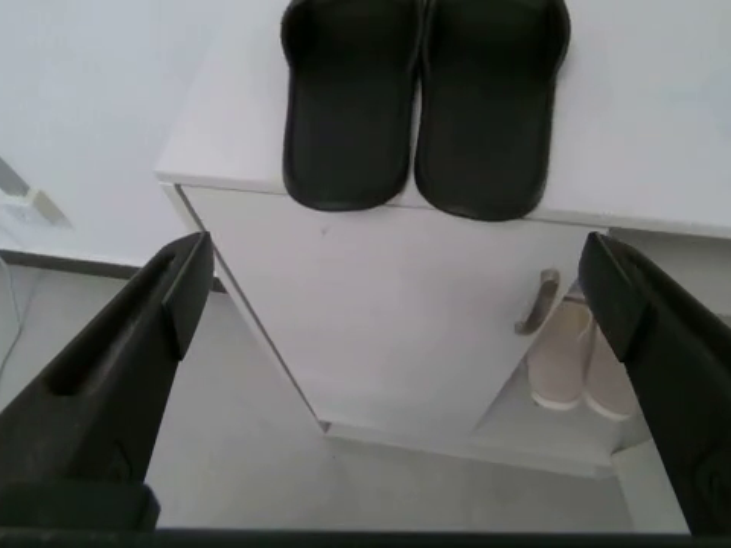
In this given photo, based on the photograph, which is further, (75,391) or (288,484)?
(288,484)

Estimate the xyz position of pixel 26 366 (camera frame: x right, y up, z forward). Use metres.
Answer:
(-0.784, -0.212, 1.129)

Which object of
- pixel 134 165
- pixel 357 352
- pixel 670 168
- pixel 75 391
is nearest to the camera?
pixel 75 391

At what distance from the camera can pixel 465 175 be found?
0.28 meters

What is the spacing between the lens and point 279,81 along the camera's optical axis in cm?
34.1

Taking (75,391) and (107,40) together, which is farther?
(107,40)

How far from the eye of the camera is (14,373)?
112.4 centimetres

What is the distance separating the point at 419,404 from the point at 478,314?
1.082 feet

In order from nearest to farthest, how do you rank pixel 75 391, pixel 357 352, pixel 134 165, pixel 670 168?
pixel 75 391 → pixel 670 168 → pixel 357 352 → pixel 134 165

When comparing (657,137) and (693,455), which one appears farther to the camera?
(657,137)

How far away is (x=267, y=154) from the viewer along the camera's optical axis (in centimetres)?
31.0

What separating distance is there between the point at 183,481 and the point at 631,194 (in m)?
1.01

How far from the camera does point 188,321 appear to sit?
0.402 feet

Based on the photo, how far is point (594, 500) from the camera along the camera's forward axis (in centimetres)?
96.5

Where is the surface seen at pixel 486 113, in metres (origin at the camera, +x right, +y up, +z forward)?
(0.072, 0.097, 0.295)

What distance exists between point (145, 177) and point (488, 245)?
0.69 metres

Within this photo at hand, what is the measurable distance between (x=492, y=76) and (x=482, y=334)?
0.24 metres

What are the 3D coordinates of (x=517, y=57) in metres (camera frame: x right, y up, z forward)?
(0.094, 0.136, 0.306)

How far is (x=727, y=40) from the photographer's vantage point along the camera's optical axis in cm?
33.2

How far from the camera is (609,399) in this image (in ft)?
2.13

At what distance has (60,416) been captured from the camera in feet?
0.26

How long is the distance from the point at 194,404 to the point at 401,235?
34.96 inches

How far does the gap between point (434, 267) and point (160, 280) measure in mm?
272
